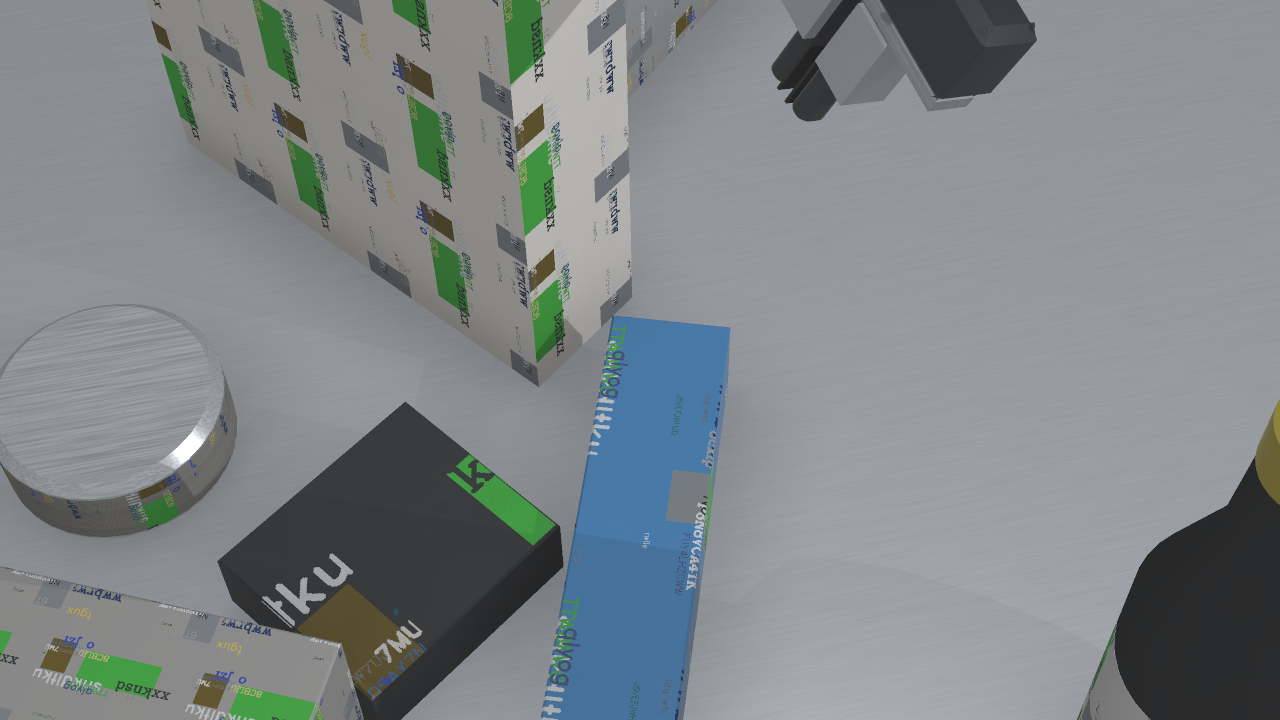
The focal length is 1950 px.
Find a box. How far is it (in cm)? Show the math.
Pixel: (397, 560)
Endpoints: (315, 478), (476, 648)
Span in pixels = √((476 - 315)² + (648 - 478)²) = 234 px
True span ≈ 8.2 cm
Distance from the camera = focal length · true span / span in pixels = 1950 · 8.2 / 234 = 68.3 cm
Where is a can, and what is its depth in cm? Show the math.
Pixel: (115, 420)
Endpoints: (118, 304), (118, 536)
Span in pixels = 536 - 304 = 232 px
True span ≈ 8.7 cm
Distance from the camera = focal length · true span / span in pixels = 1950 · 8.7 / 232 = 73.1 cm
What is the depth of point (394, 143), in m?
0.685
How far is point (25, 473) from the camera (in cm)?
68.2
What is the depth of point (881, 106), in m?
0.822
